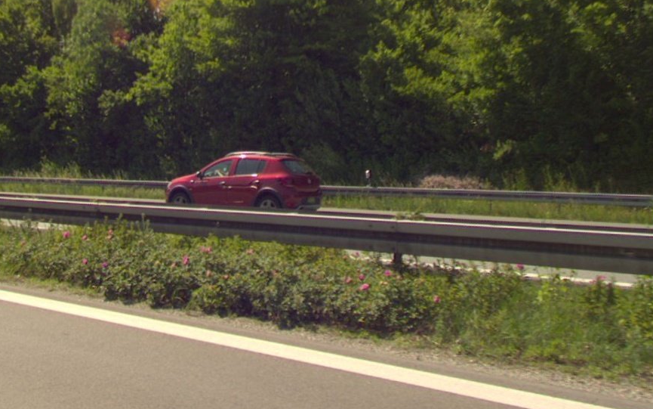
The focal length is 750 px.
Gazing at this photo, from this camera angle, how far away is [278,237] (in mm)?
7866

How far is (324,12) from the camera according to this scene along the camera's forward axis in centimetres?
3324

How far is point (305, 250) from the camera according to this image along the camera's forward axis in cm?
821

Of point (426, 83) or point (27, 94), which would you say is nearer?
point (426, 83)

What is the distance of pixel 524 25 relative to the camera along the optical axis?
93.1 feet

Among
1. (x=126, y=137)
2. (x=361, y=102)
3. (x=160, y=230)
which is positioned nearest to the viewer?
(x=160, y=230)

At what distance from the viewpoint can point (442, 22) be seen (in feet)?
125

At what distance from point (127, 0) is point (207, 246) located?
133ft

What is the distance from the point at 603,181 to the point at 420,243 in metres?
22.7

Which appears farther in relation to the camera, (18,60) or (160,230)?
(18,60)

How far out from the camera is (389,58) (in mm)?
31582

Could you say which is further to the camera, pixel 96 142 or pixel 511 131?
pixel 96 142

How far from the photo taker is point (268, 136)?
3518cm

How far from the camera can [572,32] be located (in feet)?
93.7

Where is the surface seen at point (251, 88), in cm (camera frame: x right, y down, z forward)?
(-360, -535, 3580)

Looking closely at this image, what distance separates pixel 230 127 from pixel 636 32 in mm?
17675

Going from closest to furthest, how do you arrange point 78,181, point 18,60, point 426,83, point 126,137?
point 426,83
point 78,181
point 126,137
point 18,60

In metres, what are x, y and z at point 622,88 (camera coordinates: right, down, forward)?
(9.74, -3.86, 27.87)

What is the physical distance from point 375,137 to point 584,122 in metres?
8.04

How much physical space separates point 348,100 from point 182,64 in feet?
30.3

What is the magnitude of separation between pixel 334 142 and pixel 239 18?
720cm

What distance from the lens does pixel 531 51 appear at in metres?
28.4

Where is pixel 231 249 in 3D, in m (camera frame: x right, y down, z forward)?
(-1.05, 0.48, 8.29)
